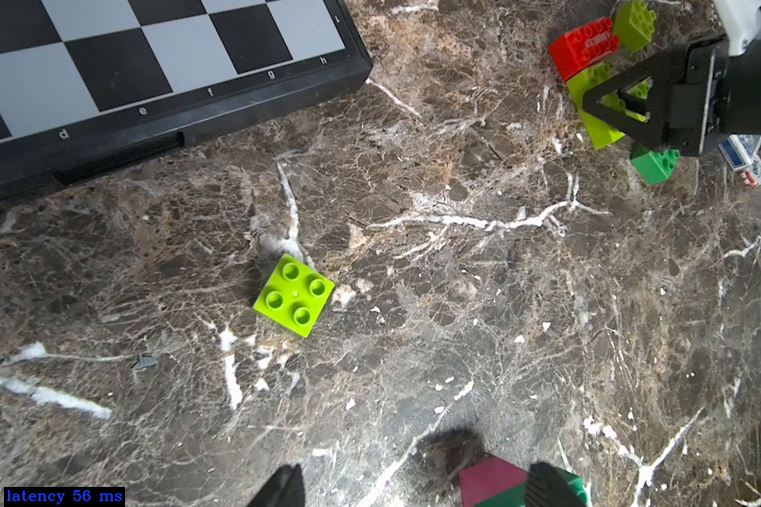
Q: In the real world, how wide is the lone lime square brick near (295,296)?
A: 32 mm
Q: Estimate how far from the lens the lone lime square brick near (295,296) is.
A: 208 mm
